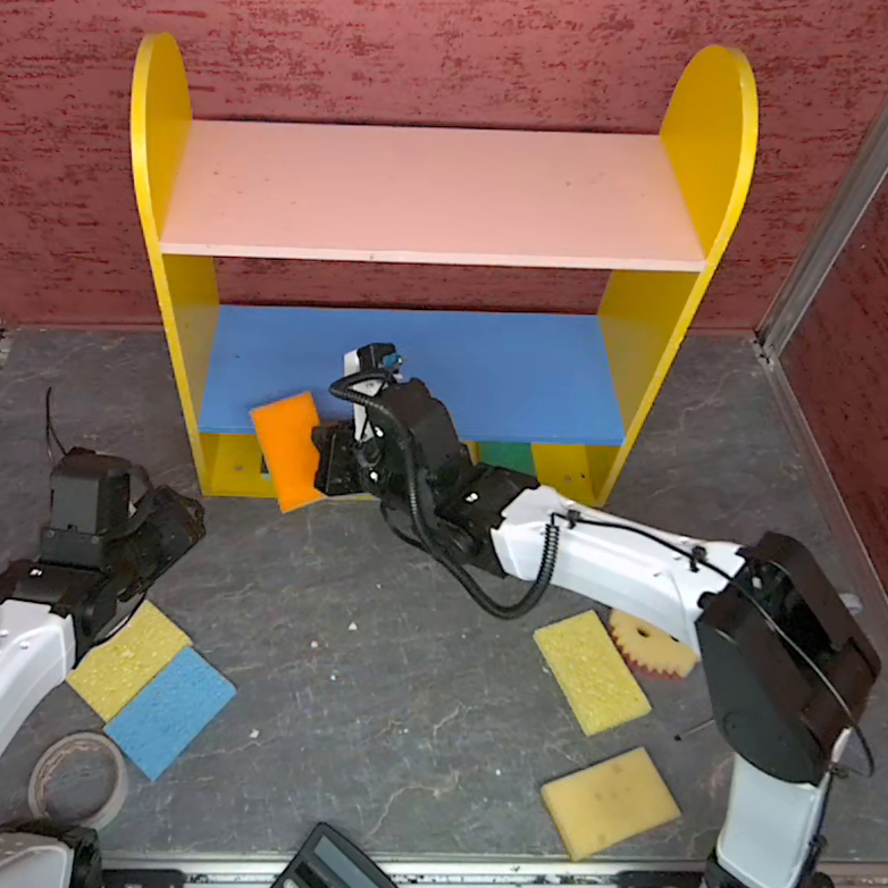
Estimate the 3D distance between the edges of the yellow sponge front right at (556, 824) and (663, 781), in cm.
11.7
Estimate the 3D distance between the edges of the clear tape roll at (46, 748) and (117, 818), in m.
0.10
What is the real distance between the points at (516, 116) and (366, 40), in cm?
20.4
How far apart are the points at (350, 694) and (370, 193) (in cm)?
52.6
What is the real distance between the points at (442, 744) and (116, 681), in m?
0.35
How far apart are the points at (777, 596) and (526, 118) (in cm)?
65.4
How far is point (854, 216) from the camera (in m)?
1.08
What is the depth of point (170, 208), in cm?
78.0
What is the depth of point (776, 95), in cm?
98.3
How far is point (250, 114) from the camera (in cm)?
98.7
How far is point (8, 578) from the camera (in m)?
0.62
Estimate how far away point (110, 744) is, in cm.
83.7
